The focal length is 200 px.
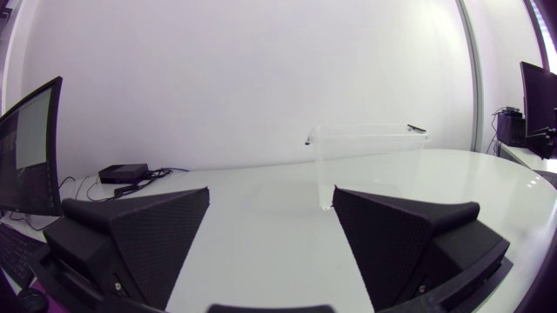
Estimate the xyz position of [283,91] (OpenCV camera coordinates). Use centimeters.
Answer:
(5.0, -19.2, 73.8)

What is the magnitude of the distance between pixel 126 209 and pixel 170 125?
0.794 m

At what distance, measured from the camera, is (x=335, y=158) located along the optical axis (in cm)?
39.7

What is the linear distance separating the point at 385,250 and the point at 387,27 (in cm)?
99.5

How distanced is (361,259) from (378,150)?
34.4 centimetres

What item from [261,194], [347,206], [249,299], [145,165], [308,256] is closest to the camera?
[347,206]

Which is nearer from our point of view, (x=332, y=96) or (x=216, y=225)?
(x=216, y=225)

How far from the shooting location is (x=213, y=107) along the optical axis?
2.419ft

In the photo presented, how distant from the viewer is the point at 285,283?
236 mm

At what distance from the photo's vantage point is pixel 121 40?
0.628 metres

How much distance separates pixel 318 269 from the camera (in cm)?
25.7

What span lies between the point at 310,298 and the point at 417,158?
353 millimetres

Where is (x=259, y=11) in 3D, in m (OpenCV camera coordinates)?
(-0.042, -0.514, 0.657)

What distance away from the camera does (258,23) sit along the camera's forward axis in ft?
2.194

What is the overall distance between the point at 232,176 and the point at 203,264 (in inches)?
17.22

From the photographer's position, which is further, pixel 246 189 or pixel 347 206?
pixel 246 189

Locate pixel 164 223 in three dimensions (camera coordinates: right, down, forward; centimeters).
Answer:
(-4.0, 3.1, 6.3)

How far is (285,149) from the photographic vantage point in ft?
2.605

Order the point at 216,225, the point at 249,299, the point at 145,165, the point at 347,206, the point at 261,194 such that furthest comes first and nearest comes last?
the point at 145,165 → the point at 261,194 → the point at 216,225 → the point at 249,299 → the point at 347,206

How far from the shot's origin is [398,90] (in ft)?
2.501

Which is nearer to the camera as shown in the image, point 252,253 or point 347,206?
point 347,206

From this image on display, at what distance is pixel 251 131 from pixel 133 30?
2.386ft

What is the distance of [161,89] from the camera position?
0.705 meters
